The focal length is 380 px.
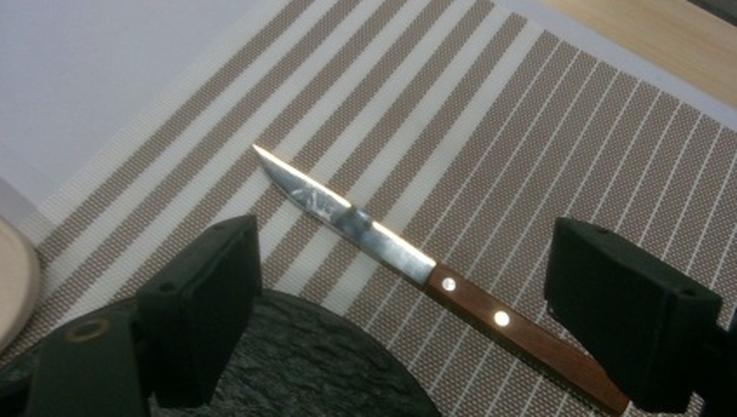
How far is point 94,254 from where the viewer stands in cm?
17.7

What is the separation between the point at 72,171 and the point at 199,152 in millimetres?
64

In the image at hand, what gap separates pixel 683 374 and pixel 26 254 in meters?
0.229

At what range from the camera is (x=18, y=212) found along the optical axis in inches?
7.19

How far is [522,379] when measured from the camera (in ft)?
0.541

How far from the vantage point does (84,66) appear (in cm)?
21.3

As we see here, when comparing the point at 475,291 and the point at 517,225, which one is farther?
the point at 517,225

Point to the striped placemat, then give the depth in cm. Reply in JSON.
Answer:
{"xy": [522, 131], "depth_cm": 21.1}

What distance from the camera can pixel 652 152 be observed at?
211 mm

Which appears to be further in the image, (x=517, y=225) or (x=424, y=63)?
(x=424, y=63)

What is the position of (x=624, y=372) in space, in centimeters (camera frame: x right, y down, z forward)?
(4.8, 3.1, 6.9)

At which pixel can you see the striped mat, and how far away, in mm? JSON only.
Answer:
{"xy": [557, 122], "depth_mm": 214}

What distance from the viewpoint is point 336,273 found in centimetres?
17.8

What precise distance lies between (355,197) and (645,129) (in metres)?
0.173

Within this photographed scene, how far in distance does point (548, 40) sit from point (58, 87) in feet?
0.945

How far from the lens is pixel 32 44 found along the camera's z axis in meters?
0.217

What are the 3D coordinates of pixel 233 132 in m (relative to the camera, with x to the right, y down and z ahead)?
(-0.072, -0.040, 0.203)

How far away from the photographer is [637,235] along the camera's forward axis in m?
0.191

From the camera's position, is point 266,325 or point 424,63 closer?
point 266,325
